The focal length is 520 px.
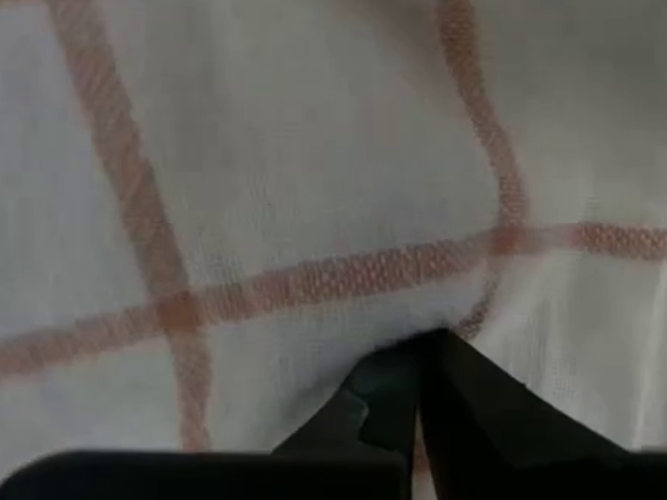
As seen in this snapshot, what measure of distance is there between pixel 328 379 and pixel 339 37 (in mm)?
64

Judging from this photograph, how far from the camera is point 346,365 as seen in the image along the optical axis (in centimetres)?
10.2

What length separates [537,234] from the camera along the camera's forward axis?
10.9 cm

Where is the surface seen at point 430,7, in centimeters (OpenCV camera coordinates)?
(1.8, -4.5, 9.5)

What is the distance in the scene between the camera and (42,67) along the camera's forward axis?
0.271 feet

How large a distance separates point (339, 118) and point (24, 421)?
0.077 metres

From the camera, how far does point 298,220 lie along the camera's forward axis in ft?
0.313

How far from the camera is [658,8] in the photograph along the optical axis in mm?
104

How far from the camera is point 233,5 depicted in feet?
0.285

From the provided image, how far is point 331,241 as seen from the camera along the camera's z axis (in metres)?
0.097

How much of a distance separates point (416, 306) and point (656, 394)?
2.96 inches

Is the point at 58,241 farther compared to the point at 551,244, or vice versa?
the point at 551,244

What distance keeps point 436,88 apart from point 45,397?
0.090 m

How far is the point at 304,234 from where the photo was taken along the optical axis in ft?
0.315

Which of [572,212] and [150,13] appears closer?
[150,13]

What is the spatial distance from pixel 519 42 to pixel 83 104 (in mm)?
80

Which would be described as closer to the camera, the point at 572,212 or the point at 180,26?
the point at 180,26

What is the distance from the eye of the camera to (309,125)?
0.306 feet

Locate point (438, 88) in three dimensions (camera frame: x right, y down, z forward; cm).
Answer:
(2.0, -3.1, 9.8)

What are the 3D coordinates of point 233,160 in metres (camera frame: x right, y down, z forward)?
(-0.017, -0.016, 0.092)

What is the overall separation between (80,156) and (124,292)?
0.93 inches
